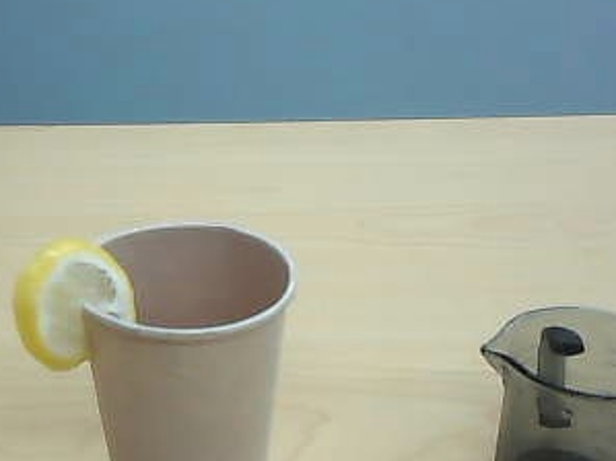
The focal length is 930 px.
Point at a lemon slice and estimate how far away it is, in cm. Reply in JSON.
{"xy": [73, 276], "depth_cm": 28.6}
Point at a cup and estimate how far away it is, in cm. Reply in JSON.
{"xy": [188, 369], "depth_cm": 27.8}
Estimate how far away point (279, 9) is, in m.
0.68
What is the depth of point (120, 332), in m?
0.28
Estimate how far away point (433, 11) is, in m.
0.68
